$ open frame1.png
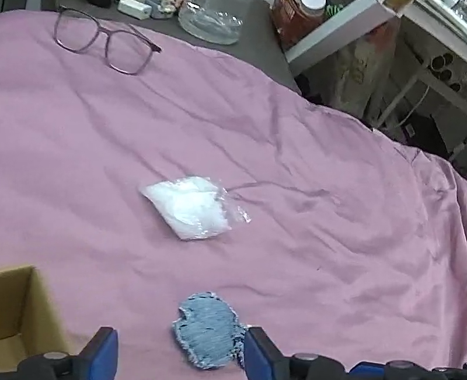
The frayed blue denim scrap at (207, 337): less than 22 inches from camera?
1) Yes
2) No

1

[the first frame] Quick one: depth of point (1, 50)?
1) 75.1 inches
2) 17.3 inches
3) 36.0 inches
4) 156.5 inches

2

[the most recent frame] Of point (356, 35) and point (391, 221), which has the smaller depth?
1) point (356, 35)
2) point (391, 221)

2

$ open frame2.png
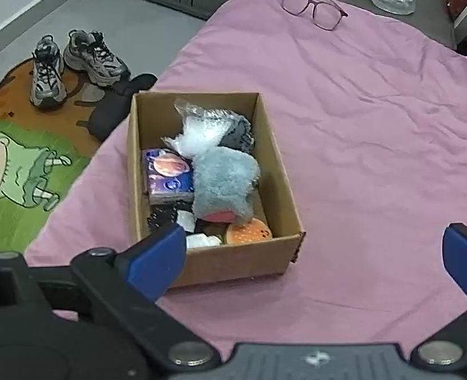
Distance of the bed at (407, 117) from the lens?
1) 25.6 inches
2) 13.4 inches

1

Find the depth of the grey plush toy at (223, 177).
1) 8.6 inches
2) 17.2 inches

2

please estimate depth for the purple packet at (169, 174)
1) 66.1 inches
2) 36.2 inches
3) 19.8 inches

3

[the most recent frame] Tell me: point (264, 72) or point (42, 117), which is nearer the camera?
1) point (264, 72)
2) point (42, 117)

1

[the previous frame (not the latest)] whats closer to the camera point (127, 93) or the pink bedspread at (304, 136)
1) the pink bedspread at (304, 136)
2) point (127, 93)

2

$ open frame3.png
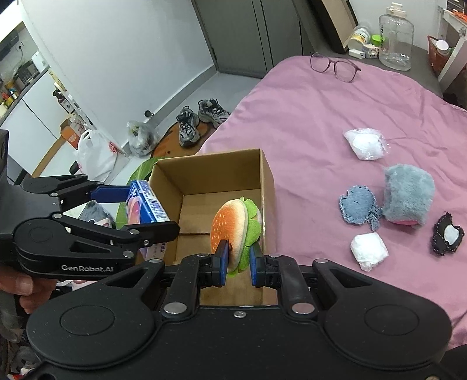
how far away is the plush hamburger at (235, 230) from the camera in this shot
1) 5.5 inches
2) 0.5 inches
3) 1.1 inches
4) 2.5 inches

1

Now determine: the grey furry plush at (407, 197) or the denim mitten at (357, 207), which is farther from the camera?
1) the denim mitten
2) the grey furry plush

1

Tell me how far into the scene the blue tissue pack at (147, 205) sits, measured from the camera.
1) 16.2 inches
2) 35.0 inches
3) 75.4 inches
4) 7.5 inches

4

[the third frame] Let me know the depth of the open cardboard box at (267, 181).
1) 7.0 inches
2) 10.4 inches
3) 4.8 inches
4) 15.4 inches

2

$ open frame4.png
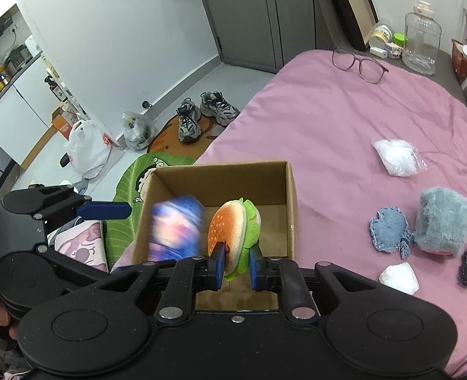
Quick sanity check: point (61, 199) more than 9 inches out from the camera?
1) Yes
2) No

2

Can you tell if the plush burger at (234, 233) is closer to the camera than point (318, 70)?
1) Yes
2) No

1

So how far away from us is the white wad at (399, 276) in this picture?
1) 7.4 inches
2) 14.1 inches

1

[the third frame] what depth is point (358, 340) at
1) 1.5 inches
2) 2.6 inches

1

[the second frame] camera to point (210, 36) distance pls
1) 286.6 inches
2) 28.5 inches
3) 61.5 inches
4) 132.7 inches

2

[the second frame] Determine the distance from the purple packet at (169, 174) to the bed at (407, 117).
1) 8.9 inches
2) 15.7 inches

2

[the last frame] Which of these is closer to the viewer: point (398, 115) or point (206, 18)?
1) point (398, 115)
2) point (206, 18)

1

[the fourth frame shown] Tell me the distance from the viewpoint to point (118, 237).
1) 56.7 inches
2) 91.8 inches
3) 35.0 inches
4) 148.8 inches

3

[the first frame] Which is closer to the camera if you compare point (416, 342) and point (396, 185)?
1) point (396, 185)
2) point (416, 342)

2

